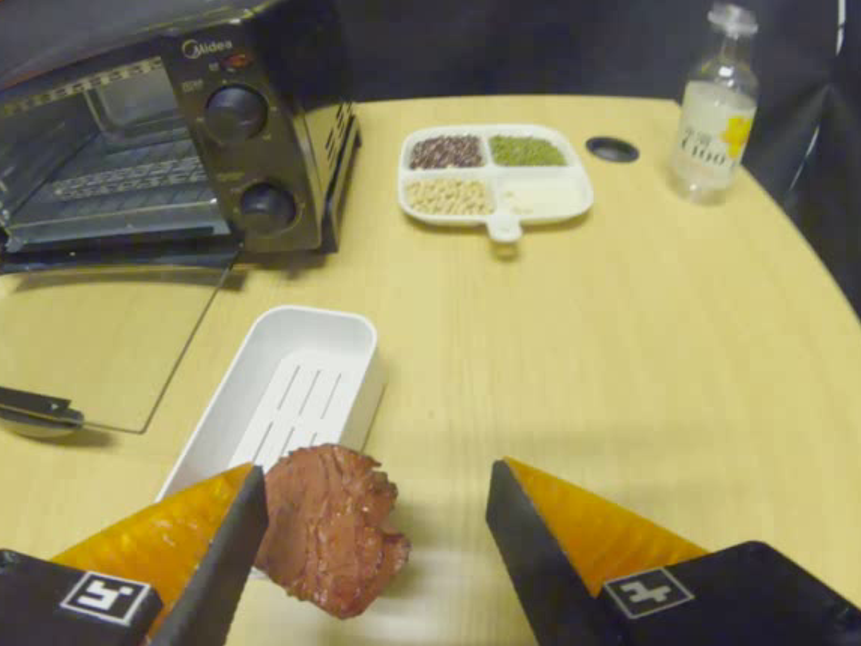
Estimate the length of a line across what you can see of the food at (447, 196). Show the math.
Physical size ≈ 6.7 cm
Opposite edges: (406, 196), (490, 196)
Size in pixels = 490 - 406 = 84 px
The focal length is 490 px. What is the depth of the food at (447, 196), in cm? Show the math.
Distance = focal length * physical size / size in pixels = 490 * 6.7 / 84 = 39.1 cm
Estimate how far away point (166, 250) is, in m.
0.35
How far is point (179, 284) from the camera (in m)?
0.37
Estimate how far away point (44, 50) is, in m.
0.55
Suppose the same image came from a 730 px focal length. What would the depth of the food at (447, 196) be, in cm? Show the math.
Distance = focal length * physical size / size in pixels = 730 * 6.7 / 84 = 58.2 cm
